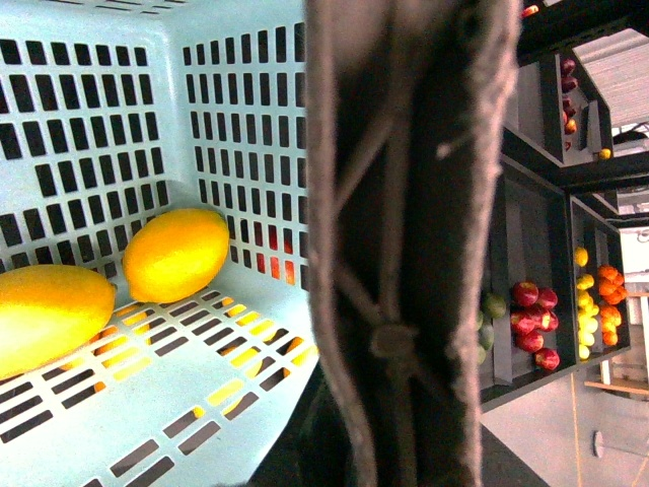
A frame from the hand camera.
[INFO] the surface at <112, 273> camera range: 14.6cm
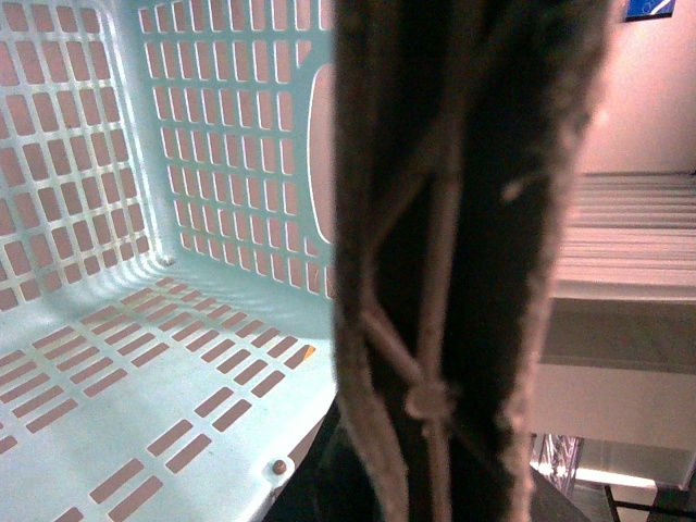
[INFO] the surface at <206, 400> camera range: 23.9cm
